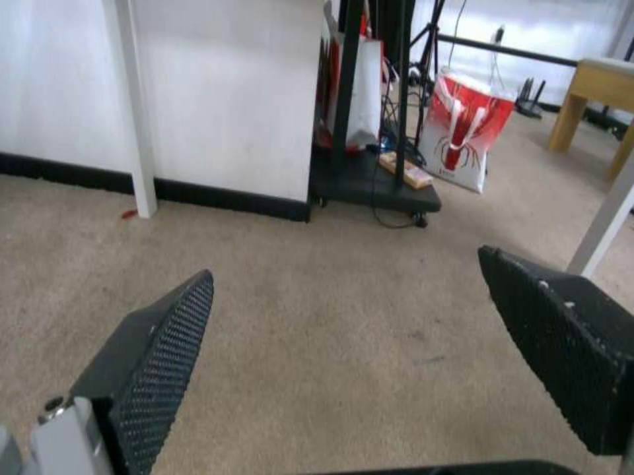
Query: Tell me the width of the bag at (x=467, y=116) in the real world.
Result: 0.9 feet
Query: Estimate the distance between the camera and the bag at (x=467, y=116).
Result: 4.0 feet
